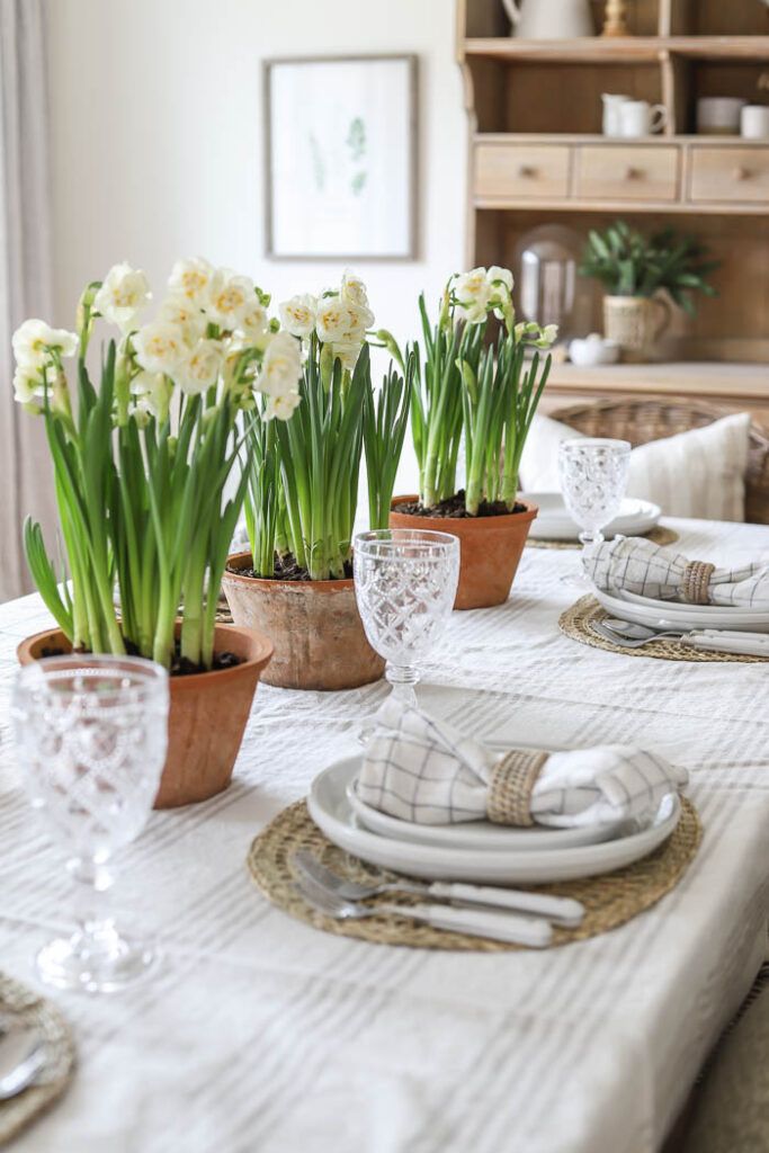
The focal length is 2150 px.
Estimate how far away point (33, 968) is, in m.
1.393
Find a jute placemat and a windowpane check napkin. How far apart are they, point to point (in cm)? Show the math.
Jute placemat: pixel (399, 929), depth ≈ 143.3 cm
Windowpane check napkin: pixel (507, 780), depth ≈ 154.8 cm
Offset in the image plane ≈ 11.8 cm
Depth offset = 154.8 − 143.3 = 11.5 cm
Distance = √(offset in the image plane² + depth offset²) = √(11.8² + 11.5²) = 16.5 cm
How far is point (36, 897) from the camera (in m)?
1.491
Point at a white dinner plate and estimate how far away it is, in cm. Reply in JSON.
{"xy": [476, 860], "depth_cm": 146.0}
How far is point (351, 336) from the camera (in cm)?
202.1
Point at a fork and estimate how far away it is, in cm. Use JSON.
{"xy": [445, 893], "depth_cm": 145.7}
